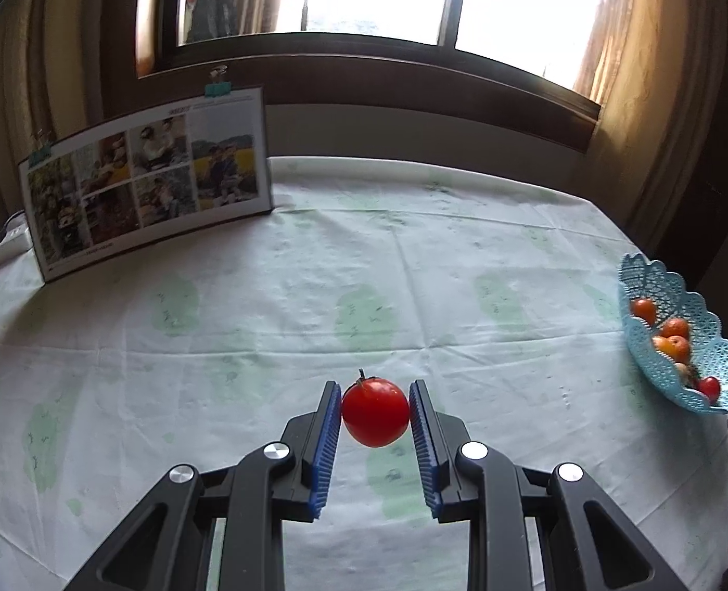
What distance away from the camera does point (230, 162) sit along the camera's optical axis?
0.960ft

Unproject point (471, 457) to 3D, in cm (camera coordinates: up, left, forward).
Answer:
(-4.2, -2.8, 7.2)

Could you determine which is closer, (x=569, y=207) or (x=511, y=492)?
(x=511, y=492)

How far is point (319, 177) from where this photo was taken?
0.396 m

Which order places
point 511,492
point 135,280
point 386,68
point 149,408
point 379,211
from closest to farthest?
point 511,492, point 149,408, point 135,280, point 379,211, point 386,68

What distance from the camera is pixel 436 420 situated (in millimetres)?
92

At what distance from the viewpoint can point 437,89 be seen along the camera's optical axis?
601mm

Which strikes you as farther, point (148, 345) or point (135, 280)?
point (135, 280)

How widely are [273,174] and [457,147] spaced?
500 mm

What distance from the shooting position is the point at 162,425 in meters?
0.156

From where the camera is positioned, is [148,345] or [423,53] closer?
[148,345]

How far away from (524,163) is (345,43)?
1.812ft

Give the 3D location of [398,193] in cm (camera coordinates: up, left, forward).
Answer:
(13.1, -4.3, 39.3)

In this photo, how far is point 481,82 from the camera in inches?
23.31

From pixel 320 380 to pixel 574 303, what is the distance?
26.0 centimetres

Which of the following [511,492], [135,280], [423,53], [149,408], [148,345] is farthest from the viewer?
[423,53]

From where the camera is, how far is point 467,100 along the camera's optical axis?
2.037 ft

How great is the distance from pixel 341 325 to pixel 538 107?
80.0 cm

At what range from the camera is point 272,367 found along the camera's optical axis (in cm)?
19.7

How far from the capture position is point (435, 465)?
0.072m

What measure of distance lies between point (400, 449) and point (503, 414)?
0.074m

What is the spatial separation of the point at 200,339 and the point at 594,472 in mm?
293

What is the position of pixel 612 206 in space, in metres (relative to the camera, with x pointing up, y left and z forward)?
(0.268, -0.712, 0.691)
